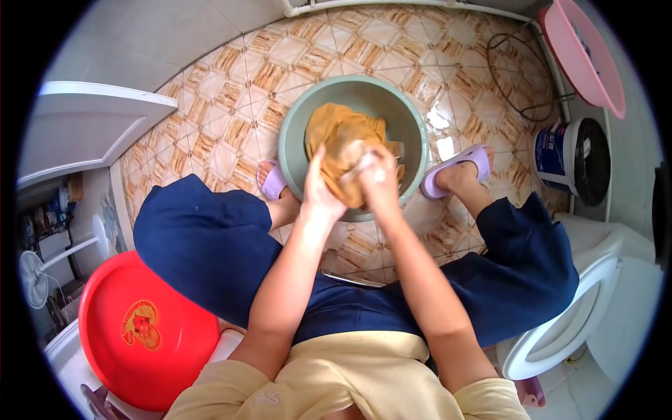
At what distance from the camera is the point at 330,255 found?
65.4cm

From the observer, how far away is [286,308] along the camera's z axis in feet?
0.97

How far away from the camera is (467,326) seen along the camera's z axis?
264mm

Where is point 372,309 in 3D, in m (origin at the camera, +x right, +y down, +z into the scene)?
(0.052, 0.158, 0.342)

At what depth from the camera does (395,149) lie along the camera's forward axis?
0.55 meters

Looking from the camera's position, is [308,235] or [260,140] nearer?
[308,235]

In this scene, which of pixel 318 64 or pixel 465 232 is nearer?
pixel 318 64

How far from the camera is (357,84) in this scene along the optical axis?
1.444ft

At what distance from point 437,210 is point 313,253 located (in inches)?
17.47

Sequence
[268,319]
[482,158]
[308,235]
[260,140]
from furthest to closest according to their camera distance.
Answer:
[260,140], [482,158], [308,235], [268,319]

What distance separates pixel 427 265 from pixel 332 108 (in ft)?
1.38

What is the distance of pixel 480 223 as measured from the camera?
40.7cm

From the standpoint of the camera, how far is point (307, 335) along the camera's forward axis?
0.992 feet

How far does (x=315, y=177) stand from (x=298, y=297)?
0.647 ft

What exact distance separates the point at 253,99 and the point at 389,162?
0.50 m

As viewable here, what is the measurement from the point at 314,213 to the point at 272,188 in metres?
0.28

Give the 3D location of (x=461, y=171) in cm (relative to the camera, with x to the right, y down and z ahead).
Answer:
(31.5, -12.0, 49.6)

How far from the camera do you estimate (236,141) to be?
605 millimetres

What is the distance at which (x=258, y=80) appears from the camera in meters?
0.55

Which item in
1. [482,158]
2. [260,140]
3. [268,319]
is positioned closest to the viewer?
[268,319]

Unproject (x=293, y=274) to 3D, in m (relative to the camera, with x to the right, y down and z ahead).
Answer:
(-0.075, 0.089, 0.319)

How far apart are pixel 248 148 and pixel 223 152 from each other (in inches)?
3.99

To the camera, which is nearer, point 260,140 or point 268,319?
point 268,319
